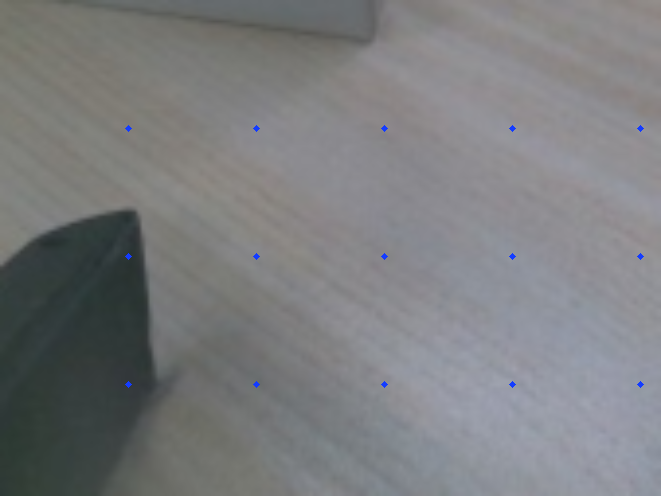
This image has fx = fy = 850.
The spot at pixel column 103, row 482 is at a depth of 10.1 centimetres.
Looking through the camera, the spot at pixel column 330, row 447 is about 10.6 centimetres away.
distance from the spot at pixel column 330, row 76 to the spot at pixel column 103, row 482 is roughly 6.6 centimetres
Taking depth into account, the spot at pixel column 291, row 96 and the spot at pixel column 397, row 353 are 4.4 centimetres apart.
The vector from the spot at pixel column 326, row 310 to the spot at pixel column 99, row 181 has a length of 3.9 centimetres.
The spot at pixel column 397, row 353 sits 11.0 centimetres from the camera.
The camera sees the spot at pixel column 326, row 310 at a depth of 11.4 centimetres.
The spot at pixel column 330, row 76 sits 13.0 centimetres from the camera.
